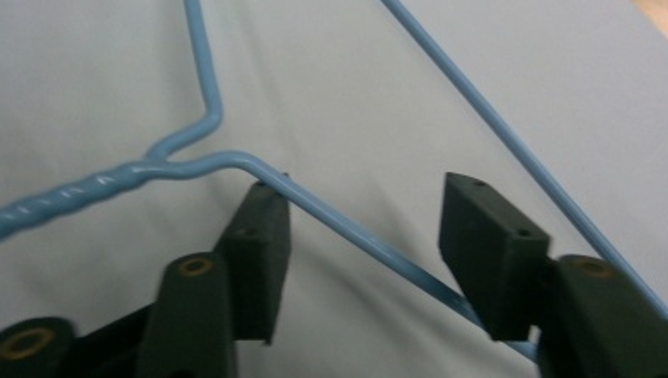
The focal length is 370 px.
Input: What distance separates point (663, 210) from the camera? Roughly is fine. Spell it out.
Output: Fifteen centimetres
Input: I'm trying to tell which is farther from the camera, point (616, 169) or point (445, 365).
Output: Point (616, 169)
Input: Quick one: depth of point (302, 266)? Roughly is fine. Spell it out.
Output: Eleven centimetres
Input: Is point (592, 75) farther from the camera than point (79, 263), or is it the other way around?
Output: Point (592, 75)
